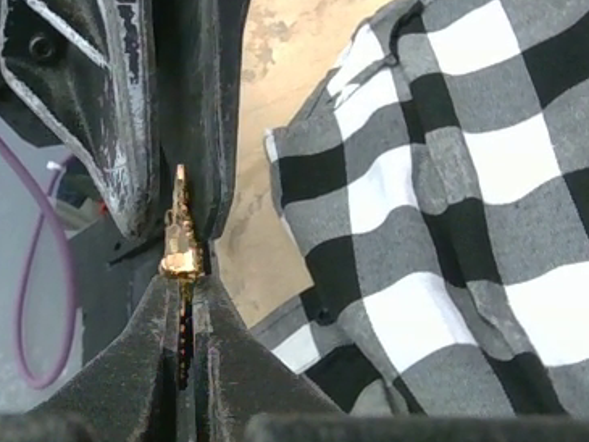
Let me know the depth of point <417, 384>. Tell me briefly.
By my estimate, point <417, 384> is 28.9 cm from the camera.
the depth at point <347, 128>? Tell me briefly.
By my estimate, point <347, 128> is 41.2 cm from the camera.
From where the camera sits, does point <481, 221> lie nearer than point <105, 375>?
nope
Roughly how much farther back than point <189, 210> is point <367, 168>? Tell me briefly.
Relative to point <189, 210>, point <367, 168> is further back by 22.7 cm.
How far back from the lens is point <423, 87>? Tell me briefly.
The camera sees point <423, 87> at a depth of 37.7 cm.
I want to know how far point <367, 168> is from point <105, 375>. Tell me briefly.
The straight-line distance between point <367, 168> and point <105, 375> is 29.5 cm.
